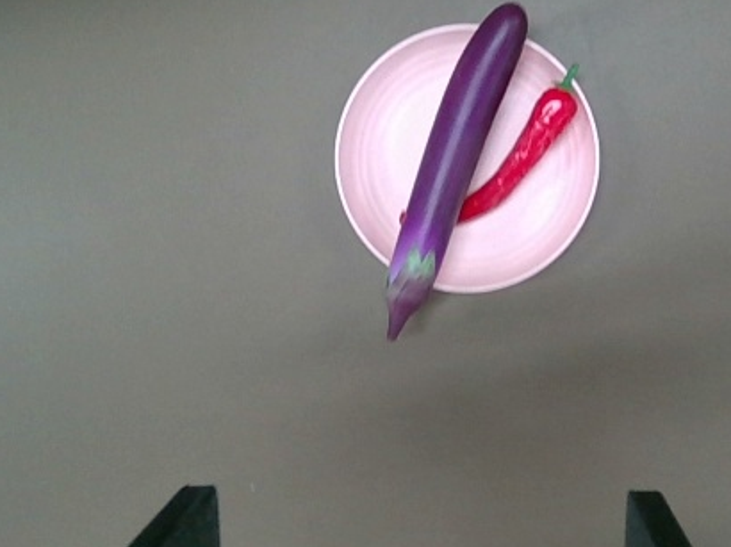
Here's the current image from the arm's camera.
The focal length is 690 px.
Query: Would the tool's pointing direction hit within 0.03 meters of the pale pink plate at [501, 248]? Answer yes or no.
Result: No.
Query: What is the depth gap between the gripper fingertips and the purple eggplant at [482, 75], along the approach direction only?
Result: 0.33 meters.
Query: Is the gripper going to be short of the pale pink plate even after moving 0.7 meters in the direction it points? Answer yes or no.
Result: No.
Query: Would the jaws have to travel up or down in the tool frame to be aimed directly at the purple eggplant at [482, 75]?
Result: Up.
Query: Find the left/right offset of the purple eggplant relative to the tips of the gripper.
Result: 0.02 meters to the right.
